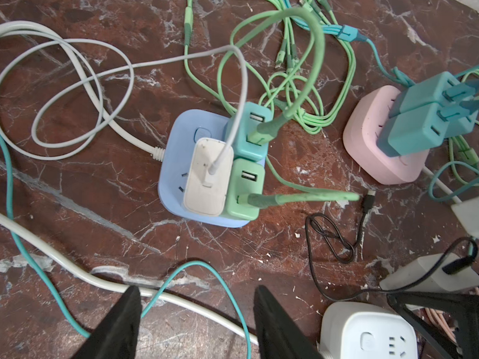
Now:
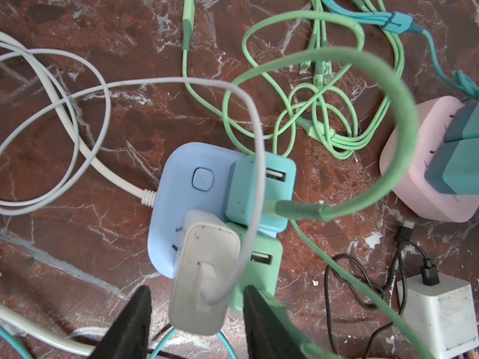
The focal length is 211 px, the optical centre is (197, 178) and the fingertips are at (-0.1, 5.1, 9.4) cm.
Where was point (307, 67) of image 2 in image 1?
[281, 62]
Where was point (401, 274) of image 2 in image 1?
[367, 231]
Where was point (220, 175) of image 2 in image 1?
[216, 134]
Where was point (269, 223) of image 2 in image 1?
[252, 150]
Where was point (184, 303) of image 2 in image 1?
[195, 190]
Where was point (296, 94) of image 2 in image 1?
[272, 81]
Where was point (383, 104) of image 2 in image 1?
[343, 92]
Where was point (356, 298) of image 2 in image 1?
[332, 251]
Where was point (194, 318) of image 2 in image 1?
[202, 200]
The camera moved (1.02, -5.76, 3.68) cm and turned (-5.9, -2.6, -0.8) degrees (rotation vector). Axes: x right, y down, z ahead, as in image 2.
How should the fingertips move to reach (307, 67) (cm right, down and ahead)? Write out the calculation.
Same point in image 1: (281, 62)
Lens distortion: small, but non-square pixels can throw off triangulation
Estimated depth ≈ 20.4 cm
Right of the camera ≈ 10.7 cm
Down from the camera ≈ -10.2 cm
Offset = (right, down, depth) - fingertips = (10.7, -10.2, 20.4) - (-0.1, 5.1, 9.4) = (10.8, -15.3, 11.0) cm
Would the fingertips close on that exact spot? no
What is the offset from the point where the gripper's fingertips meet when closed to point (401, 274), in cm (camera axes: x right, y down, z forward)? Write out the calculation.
Same point in image 1: (367, 231)
Lens distortion: small
Without the rotation = (367, 231) rotated by (5.9, 2.6, 0.8) degrees = (379, 212)
Disparity in y = 212 - 274 = -62 px
Pixels from centre = 212 - 178 = 34 px
Depth = (focal length × move down - pixels from centre × move ahead) / disparity = (211 × (-5.76) - 34 × 3.68) / (-62) = (-1215.36 - 125.12) / (-62) = -1340.48 / (-62) = 21.6 cm
Right of the camera ≈ 21.0 cm
Down from the camera ≈ 9.3 cm
Offset = (right, down, depth) - fingertips = (21.0, 9.3, 21.6) - (-0.1, 5.1, 9.4) = (21.1, 4.2, 12.2) cm
Would the fingertips close on that exact spot? no
